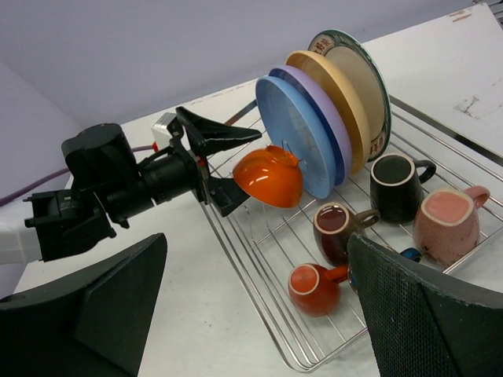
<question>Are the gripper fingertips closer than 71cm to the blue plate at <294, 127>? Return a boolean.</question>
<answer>True</answer>
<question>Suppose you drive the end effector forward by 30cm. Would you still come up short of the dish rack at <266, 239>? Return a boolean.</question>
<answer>False</answer>
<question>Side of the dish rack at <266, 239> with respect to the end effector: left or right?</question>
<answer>Right</answer>
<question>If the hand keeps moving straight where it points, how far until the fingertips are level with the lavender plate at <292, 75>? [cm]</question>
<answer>27.7cm</answer>
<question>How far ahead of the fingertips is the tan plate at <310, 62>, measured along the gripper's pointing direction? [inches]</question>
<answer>12.1in</answer>
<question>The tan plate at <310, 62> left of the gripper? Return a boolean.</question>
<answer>False</answer>
